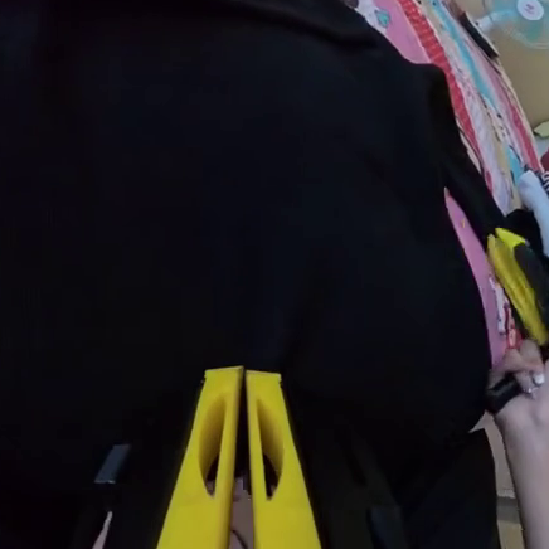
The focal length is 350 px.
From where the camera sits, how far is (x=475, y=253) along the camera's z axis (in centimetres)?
43.8

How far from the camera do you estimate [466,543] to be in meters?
0.359

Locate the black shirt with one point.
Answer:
(169,203)

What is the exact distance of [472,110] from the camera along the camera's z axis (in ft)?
2.323

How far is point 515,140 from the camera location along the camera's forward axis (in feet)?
3.102

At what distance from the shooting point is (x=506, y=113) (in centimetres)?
100.7

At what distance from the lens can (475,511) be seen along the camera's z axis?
39.9 cm

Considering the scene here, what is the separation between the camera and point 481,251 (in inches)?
17.94

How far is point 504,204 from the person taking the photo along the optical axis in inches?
25.11
